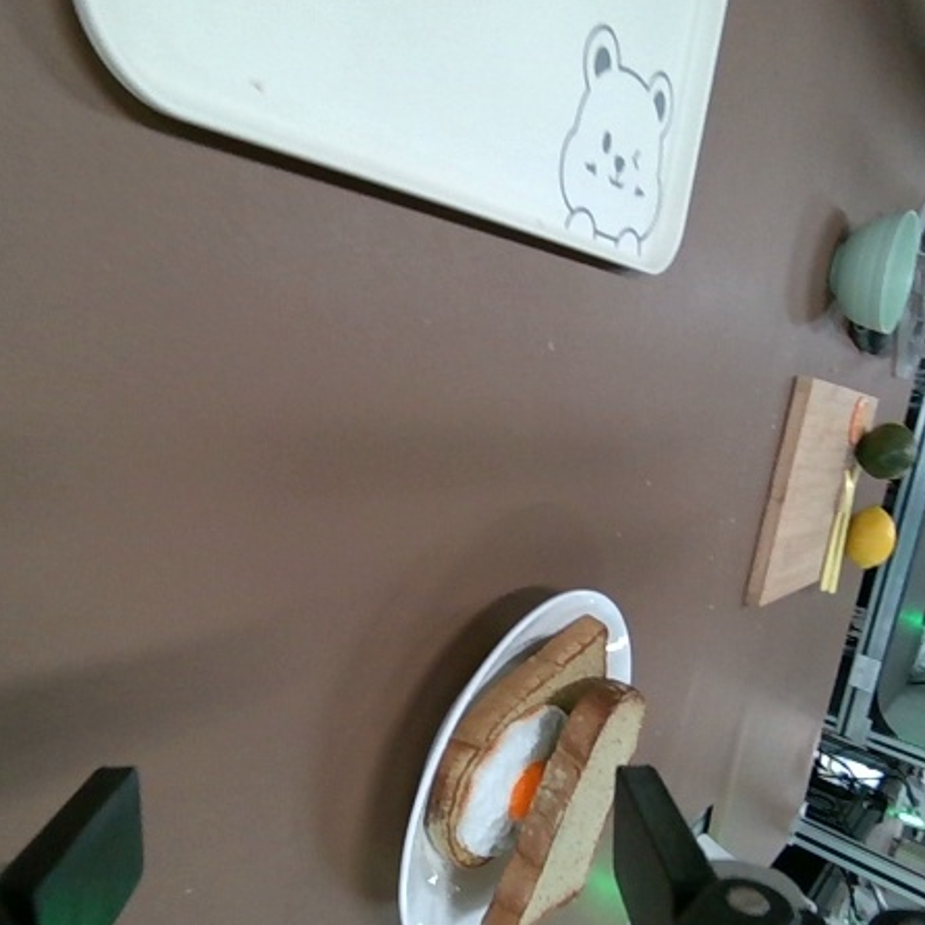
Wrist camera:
| fingertip-to-plate at [444, 897] displacement (mm) | 18 right; 196 down; 267 forward |
| the egg slice sideways correction (mm) | 52 right |
| viewer distance to the egg slice (mm) | 430 |
